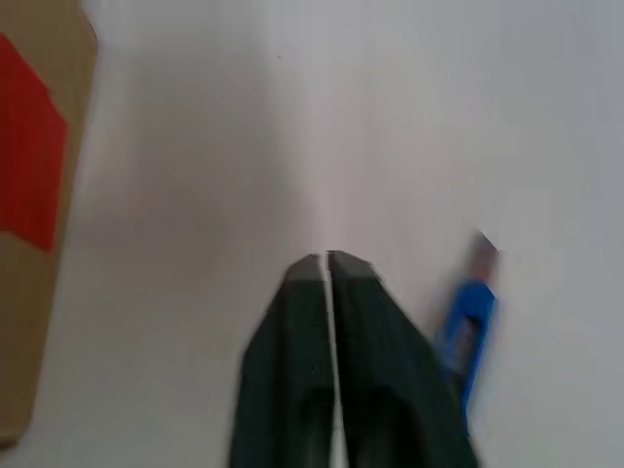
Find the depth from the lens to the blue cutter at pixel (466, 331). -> Maybe 5.0 inches.
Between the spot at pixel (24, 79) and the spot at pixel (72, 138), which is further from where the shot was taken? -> My answer is the spot at pixel (72, 138).
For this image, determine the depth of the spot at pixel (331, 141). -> Roughly 6.1 inches from the viewpoint.
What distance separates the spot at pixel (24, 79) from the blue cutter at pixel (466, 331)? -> Around 6.2 inches.
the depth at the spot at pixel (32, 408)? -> 4.5 inches, roughly.
